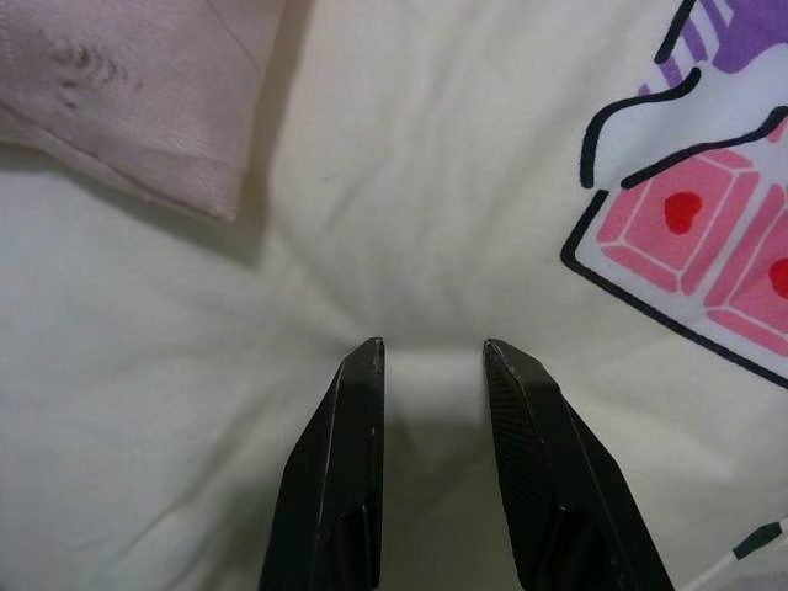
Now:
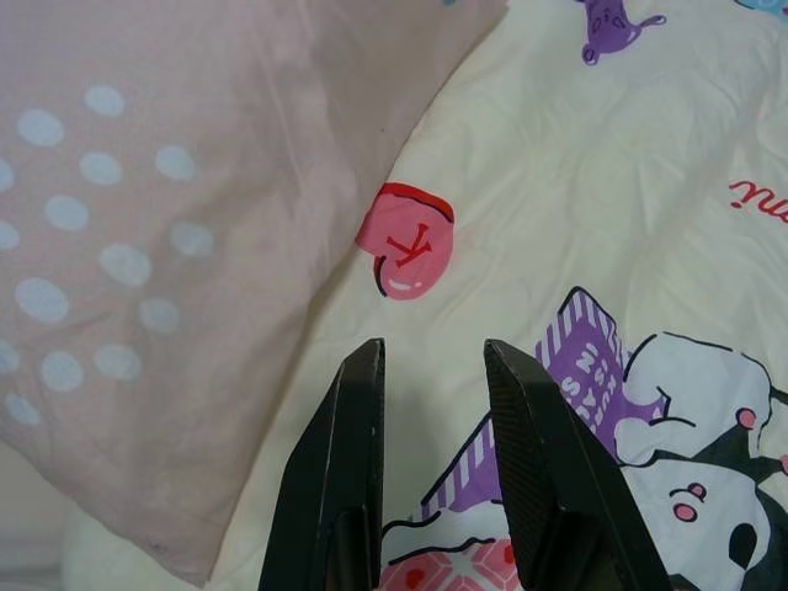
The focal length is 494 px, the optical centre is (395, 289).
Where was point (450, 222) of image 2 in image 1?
out of view
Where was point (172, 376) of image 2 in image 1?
out of view
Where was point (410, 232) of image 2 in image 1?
out of view
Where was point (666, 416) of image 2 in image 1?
out of view
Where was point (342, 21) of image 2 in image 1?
out of view
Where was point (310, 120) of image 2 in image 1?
out of view
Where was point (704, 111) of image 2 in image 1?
out of view
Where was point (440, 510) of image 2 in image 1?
[695, 76]
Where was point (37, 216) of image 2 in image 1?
out of view
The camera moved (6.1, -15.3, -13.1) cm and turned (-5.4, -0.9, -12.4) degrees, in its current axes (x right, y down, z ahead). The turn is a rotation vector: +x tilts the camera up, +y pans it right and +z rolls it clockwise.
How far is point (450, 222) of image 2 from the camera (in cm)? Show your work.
Match in image 1: out of view, so can't triangulate
Depth ≈ 30.4 cm
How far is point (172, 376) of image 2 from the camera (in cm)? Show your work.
Match in image 1: out of view, so can't triangulate
Depth ≈ 19.3 cm
